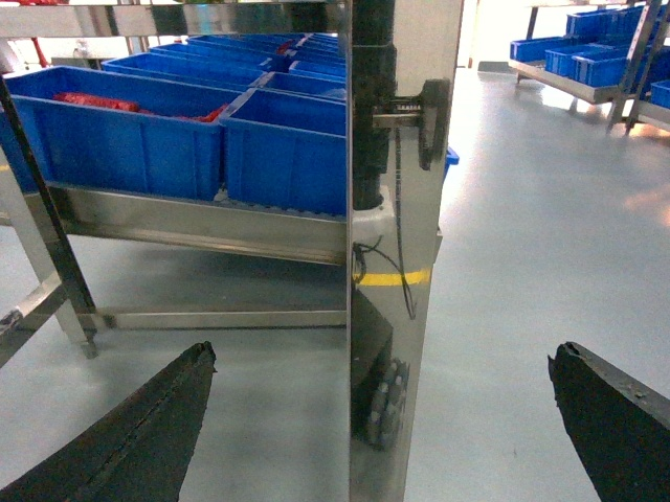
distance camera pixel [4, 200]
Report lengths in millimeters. approximately 701 mm
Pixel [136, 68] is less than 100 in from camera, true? yes
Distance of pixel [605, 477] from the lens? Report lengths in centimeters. approximately 8 cm
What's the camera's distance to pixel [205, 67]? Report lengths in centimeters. approximately 145 cm
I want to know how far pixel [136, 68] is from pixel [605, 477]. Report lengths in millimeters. approximately 1447 mm
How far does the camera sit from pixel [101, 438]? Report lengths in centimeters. approximately 7 cm
